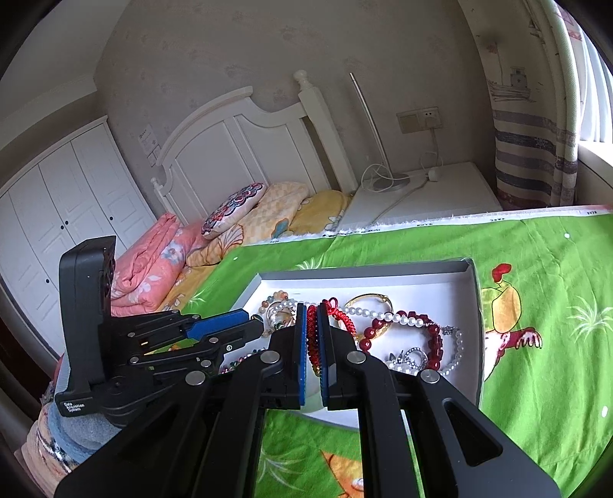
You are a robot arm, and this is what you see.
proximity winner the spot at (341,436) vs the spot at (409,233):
The spot at (341,436)
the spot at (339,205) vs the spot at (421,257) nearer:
The spot at (421,257)
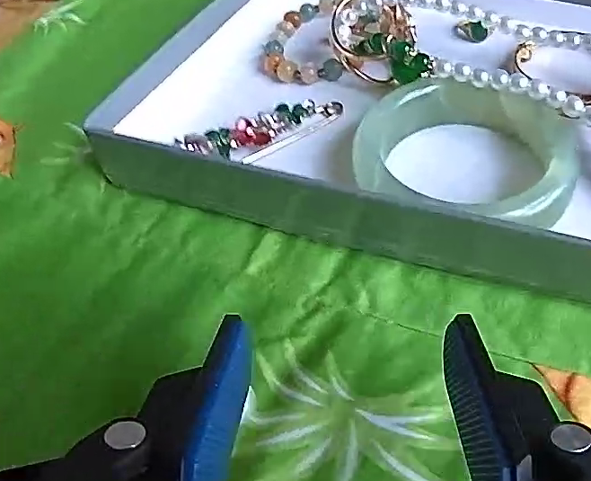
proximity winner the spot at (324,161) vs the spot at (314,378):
The spot at (314,378)
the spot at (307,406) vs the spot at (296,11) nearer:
The spot at (307,406)
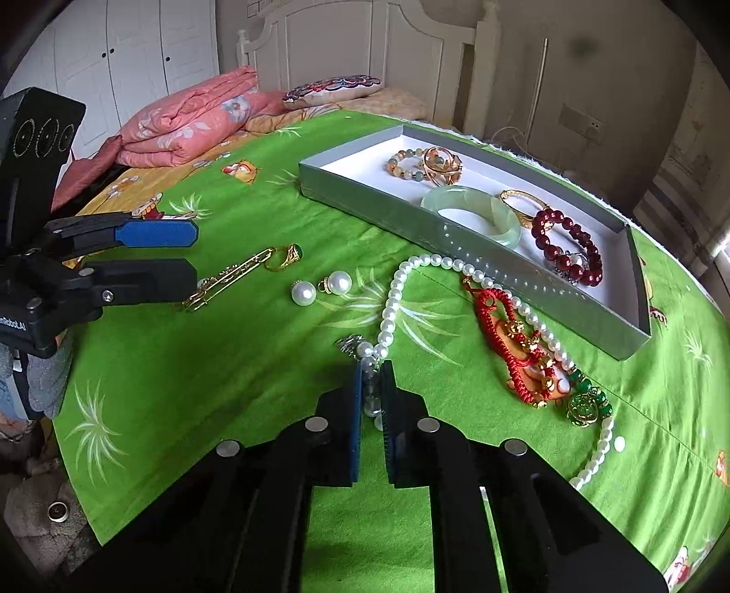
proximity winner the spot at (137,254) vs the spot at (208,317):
The spot at (208,317)
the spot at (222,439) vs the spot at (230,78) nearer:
The spot at (222,439)
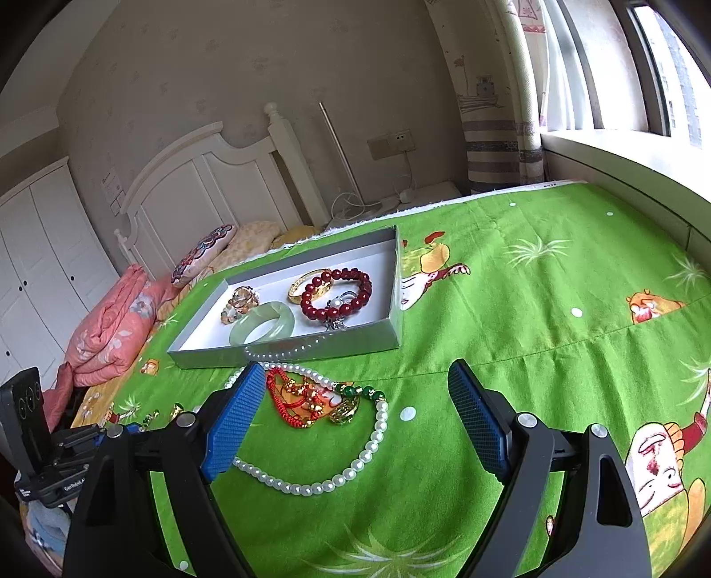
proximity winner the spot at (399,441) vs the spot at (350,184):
The spot at (399,441)
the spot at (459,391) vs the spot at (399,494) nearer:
The spot at (459,391)
